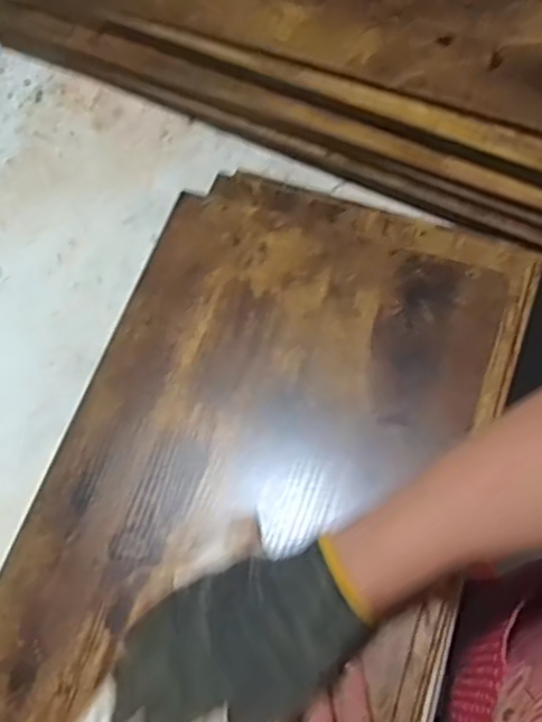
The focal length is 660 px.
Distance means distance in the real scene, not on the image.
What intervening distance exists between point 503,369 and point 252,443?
0.646 feet

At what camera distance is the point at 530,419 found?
362 millimetres

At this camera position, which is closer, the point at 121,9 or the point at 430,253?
the point at 430,253

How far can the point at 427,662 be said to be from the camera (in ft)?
1.396

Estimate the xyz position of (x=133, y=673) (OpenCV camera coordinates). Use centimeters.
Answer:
(-8.2, 18.8, 39.9)

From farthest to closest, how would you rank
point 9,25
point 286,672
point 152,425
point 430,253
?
point 9,25 > point 430,253 > point 152,425 > point 286,672

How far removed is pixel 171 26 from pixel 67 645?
49.5cm

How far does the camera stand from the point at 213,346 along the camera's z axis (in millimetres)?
507

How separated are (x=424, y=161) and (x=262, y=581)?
1.177ft

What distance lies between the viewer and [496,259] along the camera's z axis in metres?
0.530

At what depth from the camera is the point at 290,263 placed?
0.524 metres

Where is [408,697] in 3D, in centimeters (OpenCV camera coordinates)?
(8.7, 21.3, 41.1)

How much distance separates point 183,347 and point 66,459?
11.7 centimetres

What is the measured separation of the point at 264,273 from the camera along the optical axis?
524 millimetres

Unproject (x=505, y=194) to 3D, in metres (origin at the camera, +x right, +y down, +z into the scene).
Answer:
(0.189, -0.134, 0.522)

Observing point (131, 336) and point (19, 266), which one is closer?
point (131, 336)

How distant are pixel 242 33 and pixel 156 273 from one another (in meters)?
0.217

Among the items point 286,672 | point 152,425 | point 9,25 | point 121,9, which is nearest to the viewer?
point 286,672

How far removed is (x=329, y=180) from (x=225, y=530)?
0.324 m

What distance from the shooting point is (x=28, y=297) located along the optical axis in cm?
58.7

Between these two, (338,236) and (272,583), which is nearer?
(272,583)

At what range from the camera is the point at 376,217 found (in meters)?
0.547

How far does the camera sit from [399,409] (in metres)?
0.476
